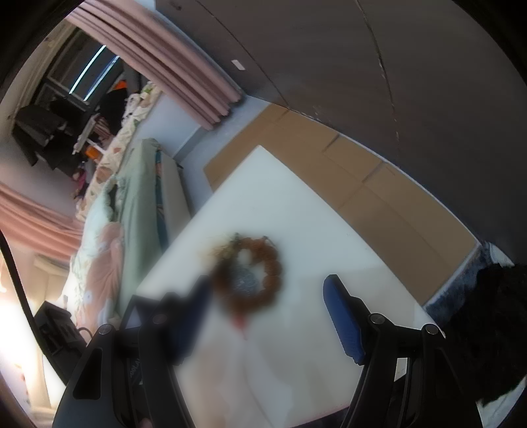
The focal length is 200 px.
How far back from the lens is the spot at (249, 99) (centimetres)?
142.6 cm.
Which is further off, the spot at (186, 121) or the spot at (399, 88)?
The spot at (186, 121).
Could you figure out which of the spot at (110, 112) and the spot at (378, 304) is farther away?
The spot at (110, 112).
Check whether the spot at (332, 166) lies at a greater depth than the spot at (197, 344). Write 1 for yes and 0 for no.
1
